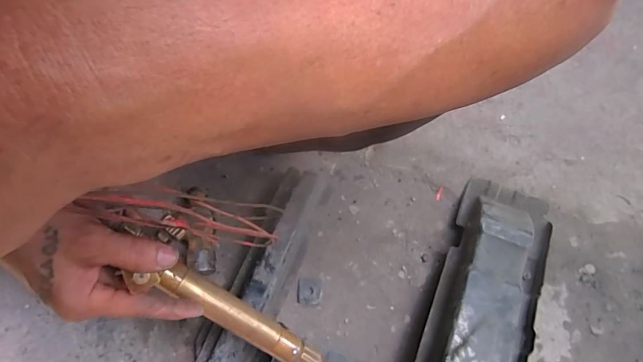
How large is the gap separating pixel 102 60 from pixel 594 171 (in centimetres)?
64.8

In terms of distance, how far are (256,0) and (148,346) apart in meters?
0.549

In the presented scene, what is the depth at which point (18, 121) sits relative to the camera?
89 mm

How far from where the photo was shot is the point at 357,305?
55.4cm

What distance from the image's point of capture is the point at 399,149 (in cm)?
59.5

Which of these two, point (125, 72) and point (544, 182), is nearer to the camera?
point (125, 72)

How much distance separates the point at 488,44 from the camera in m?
0.144

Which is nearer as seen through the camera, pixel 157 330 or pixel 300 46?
pixel 300 46

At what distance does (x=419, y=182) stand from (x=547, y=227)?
0.182 metres

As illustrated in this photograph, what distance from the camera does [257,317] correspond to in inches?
14.09

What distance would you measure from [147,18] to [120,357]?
564mm

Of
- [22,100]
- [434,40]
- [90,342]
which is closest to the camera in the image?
[22,100]

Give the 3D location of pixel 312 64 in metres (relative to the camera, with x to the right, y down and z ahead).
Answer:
(-0.003, -0.034, 0.118)

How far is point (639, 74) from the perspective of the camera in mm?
561

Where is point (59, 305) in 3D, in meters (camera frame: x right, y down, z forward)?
(-0.176, 0.084, 0.270)

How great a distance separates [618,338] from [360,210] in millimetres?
393

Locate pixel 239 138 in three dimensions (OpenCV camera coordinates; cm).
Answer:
(-2.6, -1.3, 12.6)

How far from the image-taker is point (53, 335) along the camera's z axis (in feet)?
1.762

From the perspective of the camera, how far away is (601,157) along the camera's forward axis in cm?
57.0

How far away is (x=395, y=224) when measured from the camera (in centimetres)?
58.1

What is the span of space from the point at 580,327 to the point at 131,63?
2.129 ft

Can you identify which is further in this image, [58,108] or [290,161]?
[290,161]

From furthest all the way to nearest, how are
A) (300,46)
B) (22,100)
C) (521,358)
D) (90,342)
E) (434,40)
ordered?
1. (90,342)
2. (521,358)
3. (434,40)
4. (300,46)
5. (22,100)
